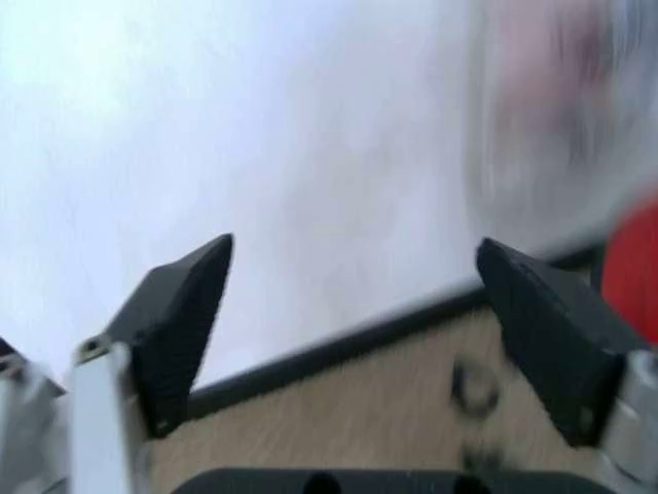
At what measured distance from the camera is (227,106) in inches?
13.15

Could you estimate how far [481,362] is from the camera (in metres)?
0.441

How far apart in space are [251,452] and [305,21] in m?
0.433

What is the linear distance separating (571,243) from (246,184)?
0.470 m

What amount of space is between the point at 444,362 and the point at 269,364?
26.6 centimetres

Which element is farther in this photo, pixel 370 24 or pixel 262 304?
pixel 262 304

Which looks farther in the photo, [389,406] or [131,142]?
[389,406]

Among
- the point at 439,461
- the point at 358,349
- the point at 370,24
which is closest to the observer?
the point at 370,24

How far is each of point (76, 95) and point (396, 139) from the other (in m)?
0.321

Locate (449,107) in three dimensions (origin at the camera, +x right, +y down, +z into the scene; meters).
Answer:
(0.136, -0.117, 0.365)

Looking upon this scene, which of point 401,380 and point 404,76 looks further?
point 401,380

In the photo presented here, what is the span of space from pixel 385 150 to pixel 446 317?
0.224 meters

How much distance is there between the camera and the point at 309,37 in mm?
313

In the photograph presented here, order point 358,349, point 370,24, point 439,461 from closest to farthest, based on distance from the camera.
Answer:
point 370,24
point 439,461
point 358,349

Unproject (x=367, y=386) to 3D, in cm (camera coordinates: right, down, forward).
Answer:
(5.9, 14.8, 48.1)

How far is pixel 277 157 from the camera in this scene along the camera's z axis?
0.367m

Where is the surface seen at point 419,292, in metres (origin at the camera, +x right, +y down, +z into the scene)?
(0.140, 0.049, 0.497)

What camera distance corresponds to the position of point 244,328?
490mm

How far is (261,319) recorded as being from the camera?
0.485 m

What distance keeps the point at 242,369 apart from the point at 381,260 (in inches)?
10.29

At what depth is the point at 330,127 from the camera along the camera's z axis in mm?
358

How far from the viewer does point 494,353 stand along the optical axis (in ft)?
1.449

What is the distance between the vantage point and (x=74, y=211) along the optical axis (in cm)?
36.6
